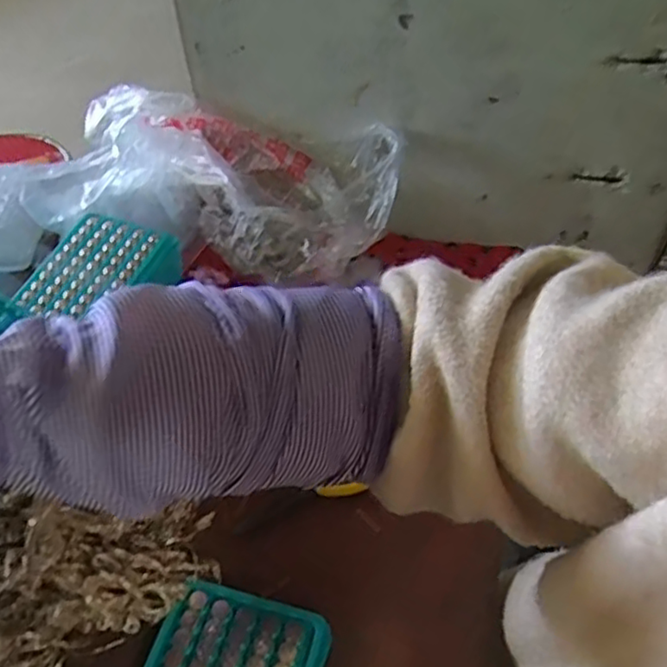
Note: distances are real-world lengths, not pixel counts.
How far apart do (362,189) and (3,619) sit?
0.420m

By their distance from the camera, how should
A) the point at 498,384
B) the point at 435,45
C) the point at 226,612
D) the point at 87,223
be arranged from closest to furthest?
the point at 498,384 → the point at 226,612 → the point at 435,45 → the point at 87,223

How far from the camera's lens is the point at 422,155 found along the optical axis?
59.2 cm

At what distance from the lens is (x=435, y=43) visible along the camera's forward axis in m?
0.526

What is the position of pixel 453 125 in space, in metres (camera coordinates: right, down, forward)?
(0.105, -0.183, 0.571)

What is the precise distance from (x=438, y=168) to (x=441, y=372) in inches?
14.38

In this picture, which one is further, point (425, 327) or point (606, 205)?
point (606, 205)

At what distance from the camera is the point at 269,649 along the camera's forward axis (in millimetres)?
384

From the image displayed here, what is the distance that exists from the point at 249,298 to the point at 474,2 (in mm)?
444

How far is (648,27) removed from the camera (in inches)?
19.67

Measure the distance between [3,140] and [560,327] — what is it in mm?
1416

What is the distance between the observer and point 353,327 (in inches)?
11.82

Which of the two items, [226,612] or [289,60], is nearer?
[226,612]

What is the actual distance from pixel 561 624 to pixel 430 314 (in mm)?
167

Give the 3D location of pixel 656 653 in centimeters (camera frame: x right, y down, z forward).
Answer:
(12.5, 12.4, 25.2)

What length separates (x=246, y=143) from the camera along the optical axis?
0.628 m

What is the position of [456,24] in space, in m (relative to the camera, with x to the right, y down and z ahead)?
(0.095, -0.238, 0.500)

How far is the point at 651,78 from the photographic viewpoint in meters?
0.515

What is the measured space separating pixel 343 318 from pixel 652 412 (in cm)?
13.6

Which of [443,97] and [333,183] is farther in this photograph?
[333,183]

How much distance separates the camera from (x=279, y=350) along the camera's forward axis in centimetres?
27.9

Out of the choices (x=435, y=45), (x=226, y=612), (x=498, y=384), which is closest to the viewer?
(x=498, y=384)

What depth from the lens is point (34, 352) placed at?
24.9cm
